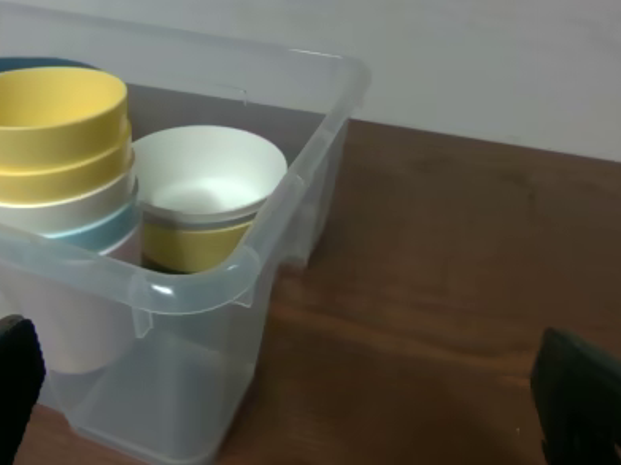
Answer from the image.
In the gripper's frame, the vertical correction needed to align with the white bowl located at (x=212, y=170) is 9 centimetres down.
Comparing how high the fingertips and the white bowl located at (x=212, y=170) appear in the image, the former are lower.
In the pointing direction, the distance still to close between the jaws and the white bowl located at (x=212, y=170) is 28 centimetres.
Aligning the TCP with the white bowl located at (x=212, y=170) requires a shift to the left.
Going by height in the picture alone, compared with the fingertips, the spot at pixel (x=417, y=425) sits lower.
